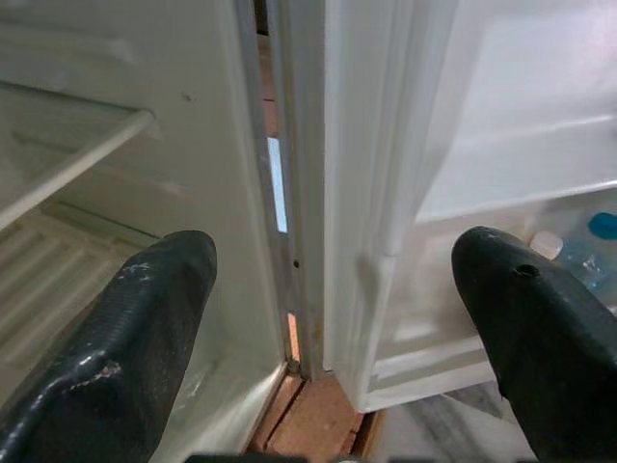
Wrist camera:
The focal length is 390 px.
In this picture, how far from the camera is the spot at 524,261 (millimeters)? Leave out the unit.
75
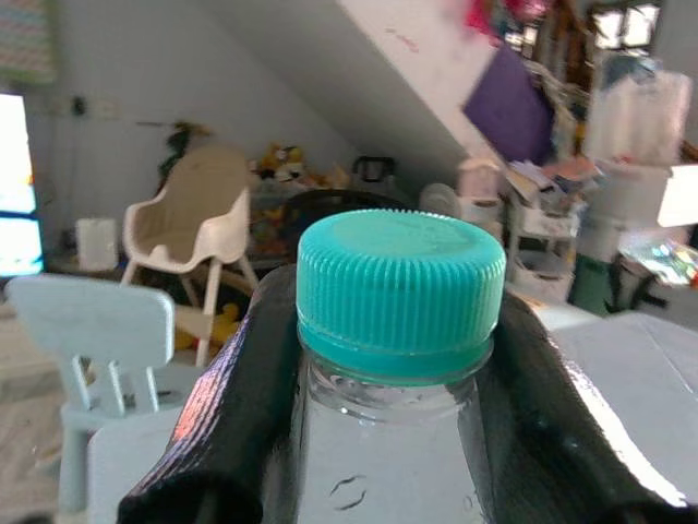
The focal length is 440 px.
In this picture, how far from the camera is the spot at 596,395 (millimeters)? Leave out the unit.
64
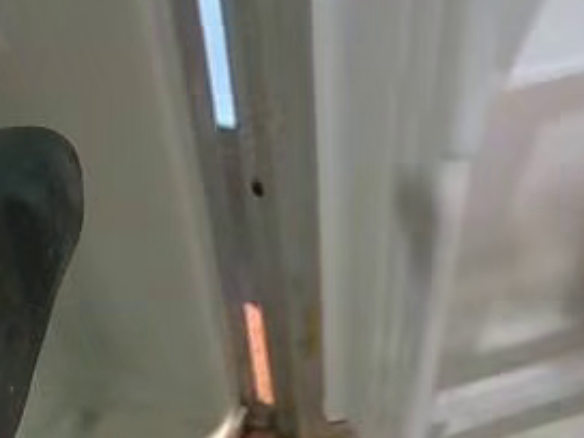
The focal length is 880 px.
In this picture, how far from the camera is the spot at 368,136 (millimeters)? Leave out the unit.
345
